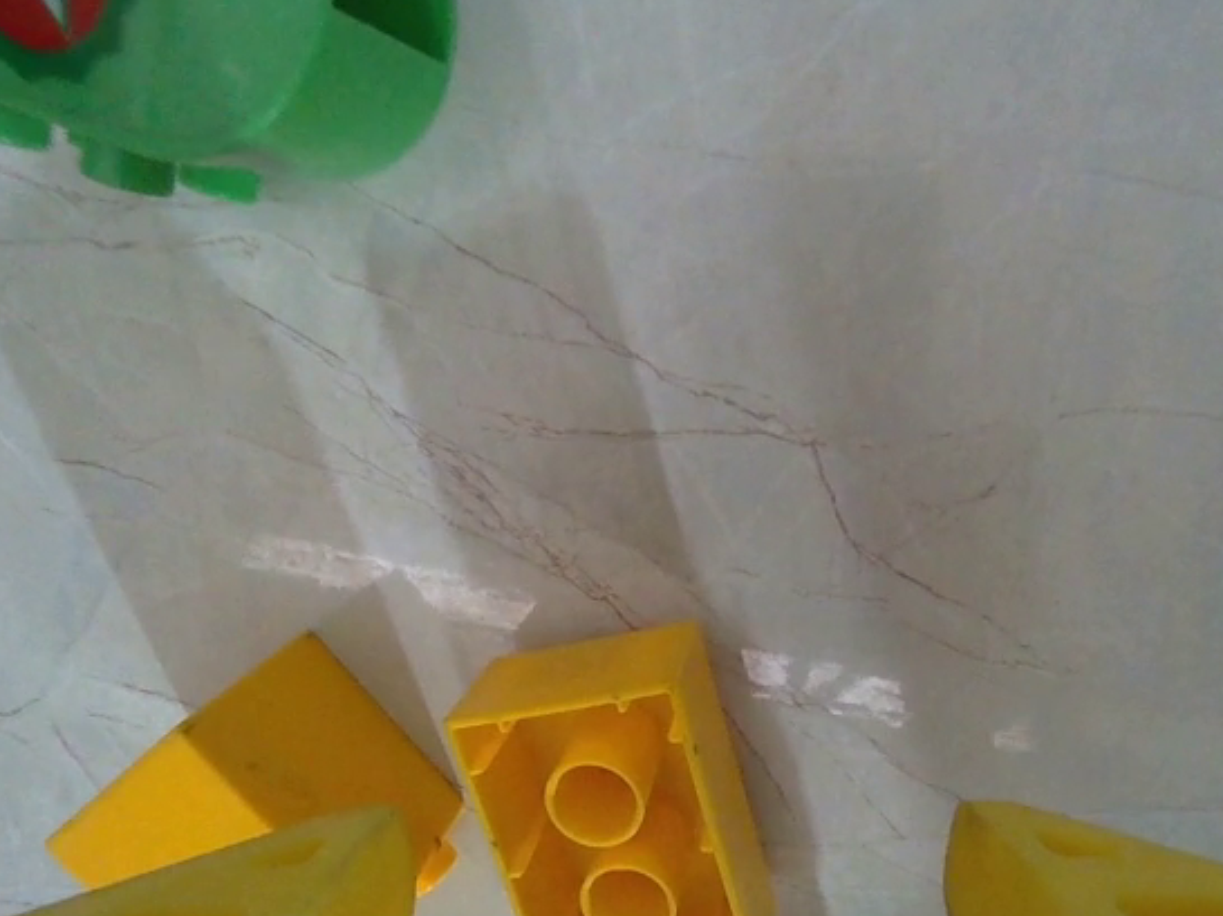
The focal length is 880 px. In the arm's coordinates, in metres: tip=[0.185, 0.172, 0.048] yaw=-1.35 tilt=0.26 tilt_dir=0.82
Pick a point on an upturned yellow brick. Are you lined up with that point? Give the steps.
Upturned yellow brick: at (605, 840)
Spot straight below the gripper: (697, 755)
Error right in the image ≈ -0.012 m
Error up in the image ≈ -0.014 m
Image right, in the arm's axes = (cos(yaw), sin(yaw)) = (cos(-1.35), sin(-1.35)) = (0.219, -0.976)
Image up, in the arm's axes = (-sin(yaw), cos(yaw)) = (0.976, 0.219)
Move = error right × image right + error up × image up = -0.012 × (0.219, -0.976) + (-0.014) × (0.976, 0.219) = (-0.016, 0.009) m
Target = tip + move = (0.185, 0.172) + (-0.016, 0.009) = (0.169, 0.181) m
Distance to move = √((-0.016)² + 0.009²) = 0.018 m
Lined up (within 0.02 m)? 0.018 < 0.02, so yes
